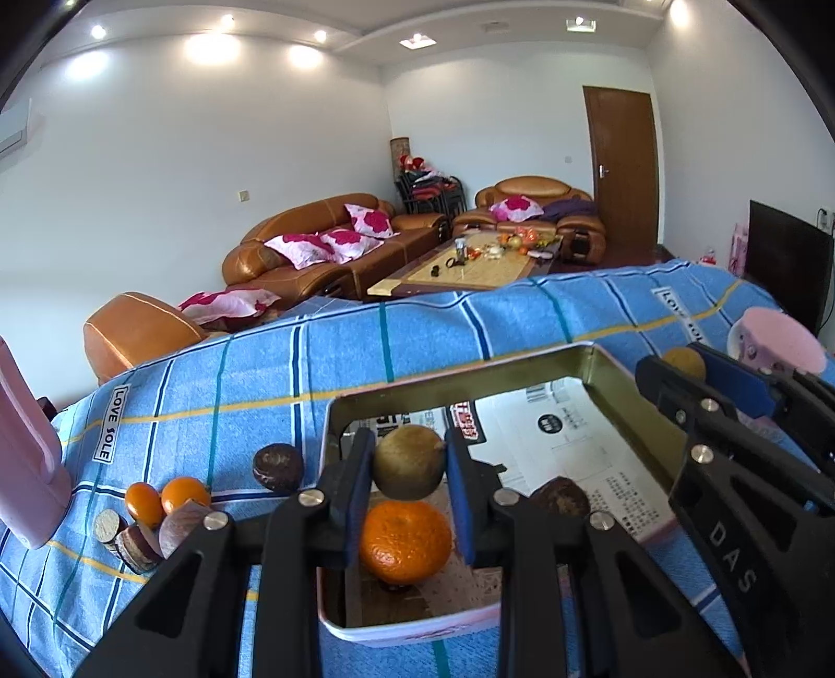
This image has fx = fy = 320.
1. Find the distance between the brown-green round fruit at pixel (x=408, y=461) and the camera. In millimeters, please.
101 millimeters.
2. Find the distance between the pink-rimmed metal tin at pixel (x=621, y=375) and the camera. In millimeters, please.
183 millimeters.
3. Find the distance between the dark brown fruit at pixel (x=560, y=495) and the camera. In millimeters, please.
137 millimeters.
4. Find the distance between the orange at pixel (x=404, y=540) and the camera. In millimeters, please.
126 millimeters.
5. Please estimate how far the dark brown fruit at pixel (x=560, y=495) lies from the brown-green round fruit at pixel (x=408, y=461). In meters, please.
0.092 meters.
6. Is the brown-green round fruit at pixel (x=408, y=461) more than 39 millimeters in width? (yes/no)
No.
